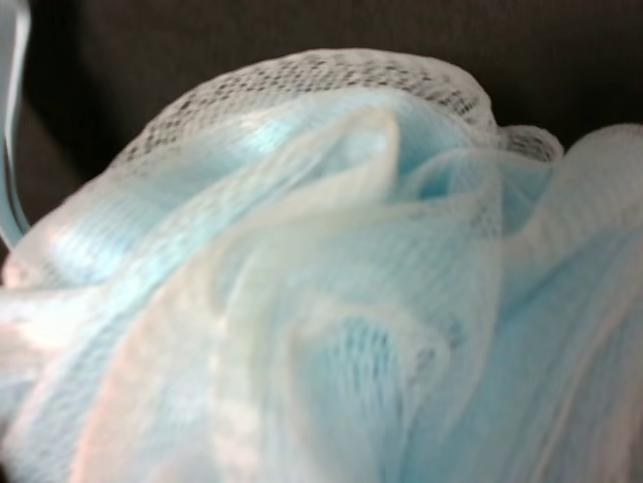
<question>depth from camera for the point at (511, 71)</question>
<answer>15.8 cm</answer>
<question>What distance separates the point at (566, 32) from the camera?</question>
<answer>15.7 cm</answer>
<question>Say whether the point at (588, 23) is located less than 28 cm from the camera that shot this. Answer yes or no.</question>
<answer>yes</answer>
<question>Calculate the distance from the point at (511, 71) to the point at (414, 35).</question>
<answer>2.7 cm</answer>
<question>What's the as-the-crow-flies distance from the point at (582, 109) to the point at (566, 32)?</question>
<answer>2.0 cm</answer>
<question>Estimate the distance that separates the point at (492, 37) and the point at (638, 62).</question>
<answer>3.9 cm</answer>
